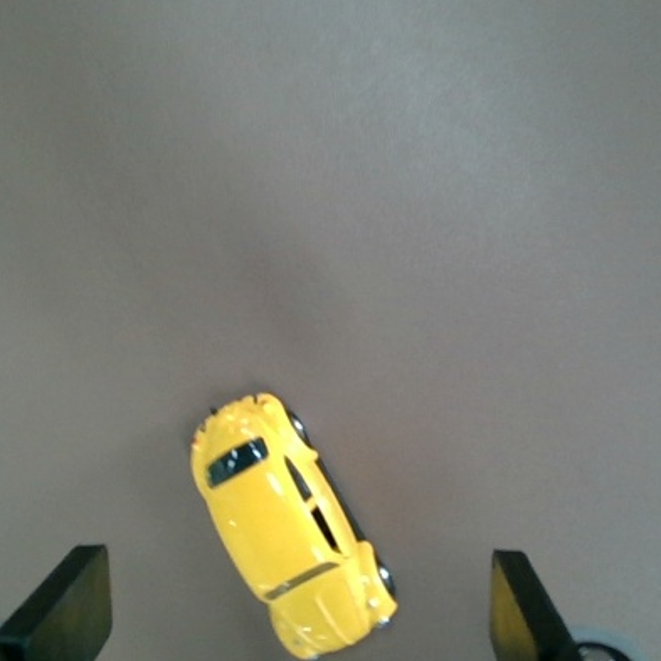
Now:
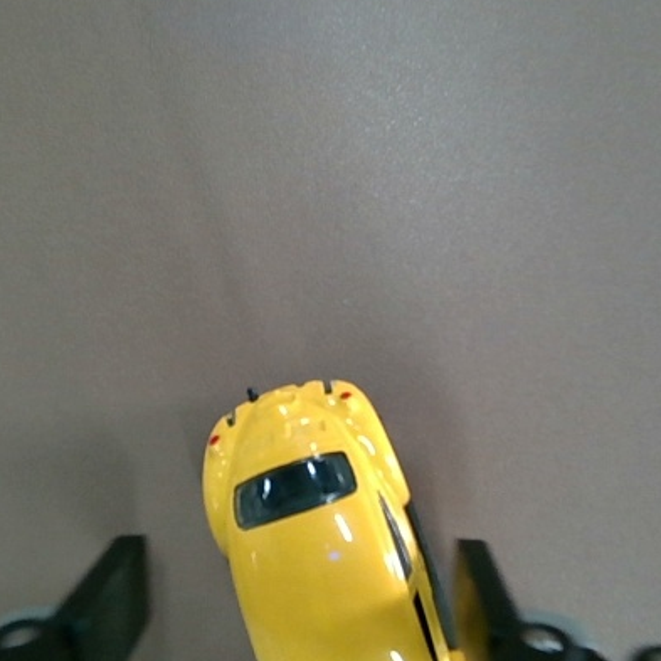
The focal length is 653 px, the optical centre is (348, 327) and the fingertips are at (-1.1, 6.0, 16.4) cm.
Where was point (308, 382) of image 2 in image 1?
[244, 397]
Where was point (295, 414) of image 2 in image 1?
[236, 418]
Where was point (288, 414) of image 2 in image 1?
[232, 419]
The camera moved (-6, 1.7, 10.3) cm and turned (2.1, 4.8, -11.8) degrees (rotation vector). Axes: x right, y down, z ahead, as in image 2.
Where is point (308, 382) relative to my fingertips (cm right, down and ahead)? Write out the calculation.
Match in image 1: (244, 397)
Lens distortion: small
Without the rotation = (244, 397) rotated by (-2.1, -4.8, 11.8) degrees = (172, 394)
Disparity in x = 172 − 308 = -136 px
Pixels from centre = 172 − 348 = -176 px
Depth = (focal length × move right − pixels from centre × move ahead) / disparity = (653 × (-6) − (-176) × 10.3) / (-136) = (-3918 − (-1812.8)) / (-136) = -2105.2 / (-136) = 15.5 cm
Right of the camera = (x − centre x) × depth / focal length = (308 − 348) × 15.5 / 653 = -0.9 cm
Down from the camera = (y − centre y) × depth / focal length = (382 − 327) × 15.5 / 653 = 1.3 cm
Offset = (right, down, depth) − fingertips = (-0.9, 1.3, 15.5) − (-1.1, 6.0, 16.4) = (0.2, -4.7, -0.9) cm
If I closed now, would that point be between the fingertips? no
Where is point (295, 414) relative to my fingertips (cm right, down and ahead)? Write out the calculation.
Match in image 1: (236, 418)
Lens distortion: small
Without the rotation = (236, 418) rotated by (-2.1, -4.8, 11.8) degrees = (159, 413)
Disparity in x = 159 − 295 = -136 px
Pixels from centre = 159 − 348 = -189 px
Depth = (focal length × move right − pixels from centre × move ahead) / disparity = (653 × (-6) − (-189) × 10.3) / (-136) = (-3918 − (-1946.7)) / (-136) = -1971.3 / (-136) = 14.5 cm
Right of the camera = (x − centre x) × depth / focal length = (295 − 348) × 14.5 / 653 = -1.2 cm
Down from the camera = (y − centre y) × depth / focal length = (414 − 327) × 14.5 / 653 = 1.9 cm
Offset = (right, down, depth) − fingertips = (-1.2, 1.9, 14.5) − (-1.1, 6.0, 16.4) = (-0.1, -4.1, -1.9) cm
If I closed now, would that point be between the fingertips? no
